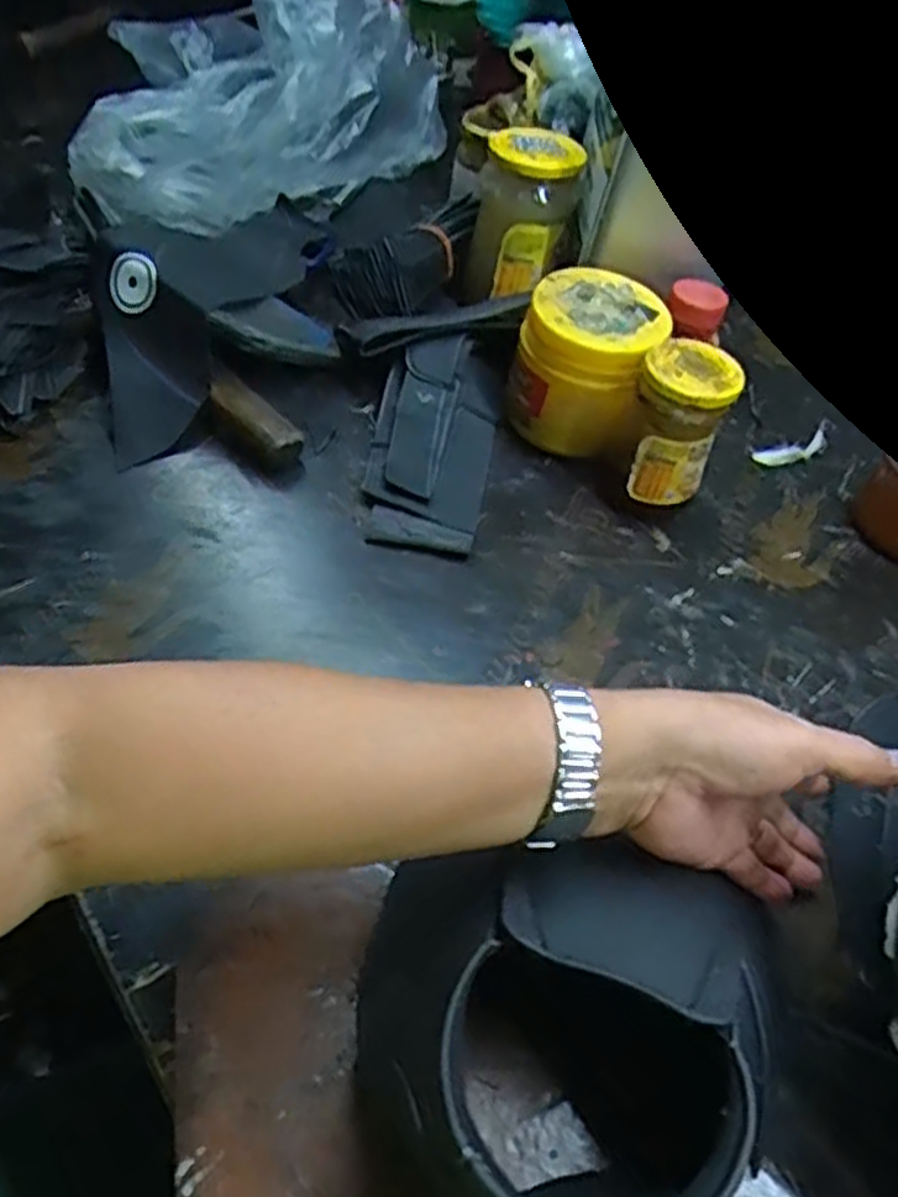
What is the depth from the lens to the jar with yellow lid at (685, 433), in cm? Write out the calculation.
Opposite edges: (700, 340), (661, 507)
Actual span parallel to the image plane ~ 11.1 cm
Span in the image = sqrt((700 - 661)**2 + (507 - 340)**2) = 171 px
Focal length ~ 860 px
Depth = focal length * actual span / span in the image = 860 * 11.1 / 171 = 55.8 cm
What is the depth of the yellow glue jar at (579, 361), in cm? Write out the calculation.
Opposite edges: (618, 273), (542, 451)
Actual span parallel to the image plane ~ 13.3 cm
Span in the image = sqrt((618 - 542)**2 + (451 - 273)**2) = 194 px
Depth = focal length * actual span / span in the image = 860 * 13.3 / 194 = 59.0 cm
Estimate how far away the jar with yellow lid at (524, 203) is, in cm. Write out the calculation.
Opposite edges: (540, 127), (510, 295)
Actual span parallel to the image plane ~ 13.1 cm
Span in the image = sqrt((540 - 510)**2 + (295 - 127)**2) = 171 px
Depth = focal length * actual span / span in the image = 860 * 13.1 / 171 = 65.9 cm
